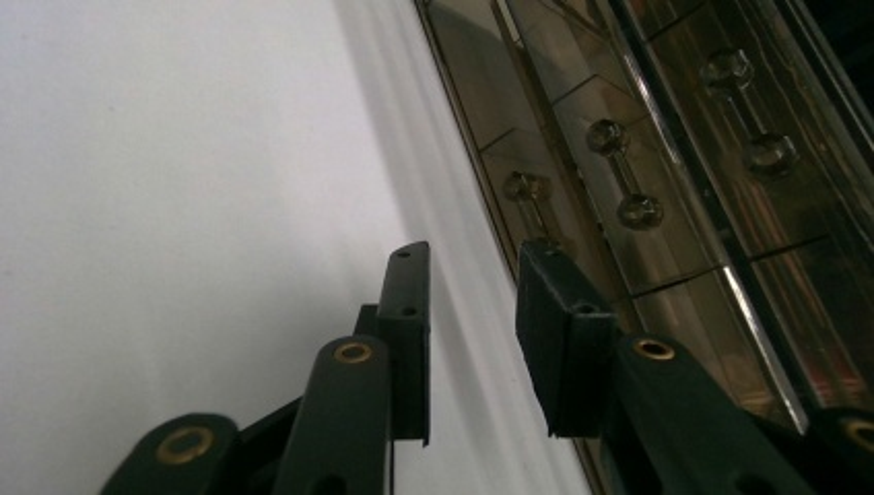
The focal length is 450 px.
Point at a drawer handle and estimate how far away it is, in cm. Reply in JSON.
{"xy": [637, 211], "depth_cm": 13.0}
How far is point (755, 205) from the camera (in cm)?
11.8
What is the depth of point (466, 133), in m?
0.178
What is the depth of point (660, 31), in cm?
13.1
